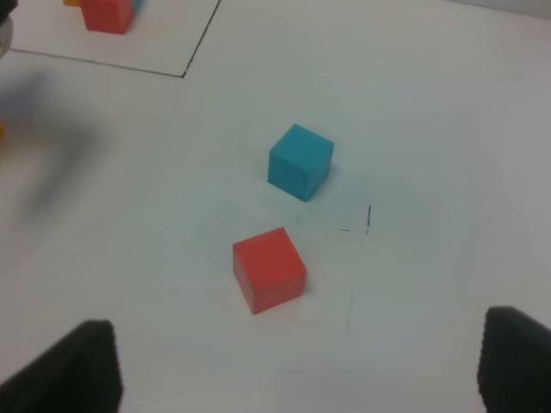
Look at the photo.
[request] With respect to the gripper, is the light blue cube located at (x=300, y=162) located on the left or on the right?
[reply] right
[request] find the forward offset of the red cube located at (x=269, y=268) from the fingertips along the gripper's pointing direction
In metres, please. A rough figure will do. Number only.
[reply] 0.21
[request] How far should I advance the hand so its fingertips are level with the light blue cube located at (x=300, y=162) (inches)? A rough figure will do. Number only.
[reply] 12
